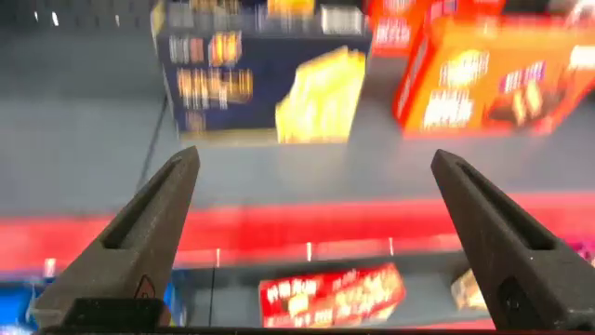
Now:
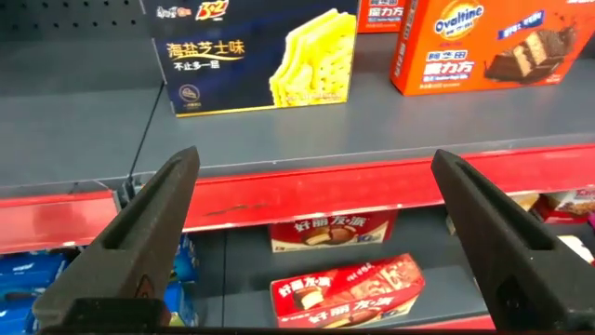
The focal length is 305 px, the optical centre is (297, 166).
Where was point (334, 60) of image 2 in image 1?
[340, 96]
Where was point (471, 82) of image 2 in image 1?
[471, 122]
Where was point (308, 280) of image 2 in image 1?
[295, 283]
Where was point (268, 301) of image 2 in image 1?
[255, 301]
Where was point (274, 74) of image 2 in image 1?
[281, 106]
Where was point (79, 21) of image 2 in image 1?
[81, 15]
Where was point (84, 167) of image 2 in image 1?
[88, 190]
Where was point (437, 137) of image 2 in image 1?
[432, 180]
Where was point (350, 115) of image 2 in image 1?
[351, 149]
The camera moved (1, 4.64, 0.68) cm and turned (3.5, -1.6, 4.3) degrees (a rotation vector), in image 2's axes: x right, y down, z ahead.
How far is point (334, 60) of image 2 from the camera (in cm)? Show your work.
Same point in image 1: (340, 96)
Lens distortion: small
Without the rotation = (340, 96) rotated by (-3.5, 1.6, -4.3) degrees = (343, 112)
Shift in y = 112 - 60 = 52 px
Pixels from centre = 112 - 166 = -54 px
Depth = (focal length * move down - pixels from centre * move ahead) / shift = (305 * 4.64 - (-54) * 0.68) / 52 = (1415.2 - (-36.72)) / 52 = 1451.92 / 52 = 27.9 cm
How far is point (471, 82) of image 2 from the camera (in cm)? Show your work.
Same point in image 1: (471, 122)
Lens distortion: small
Without the rotation = (471, 122) rotated by (-3.5, 1.6, -4.3) degrees = (478, 127)
Shift in y = 127 - 82 = 45 px
Pixels from centre = 127 - 166 = -39 px
Depth = (focal length * move down - pixels from centre * move ahead) / shift = (305 * 4.64 - (-39) * 0.68) / 45 = (1415.2 - (-26.52)) / 45 = 1441.72 / 45 = 32.0 cm
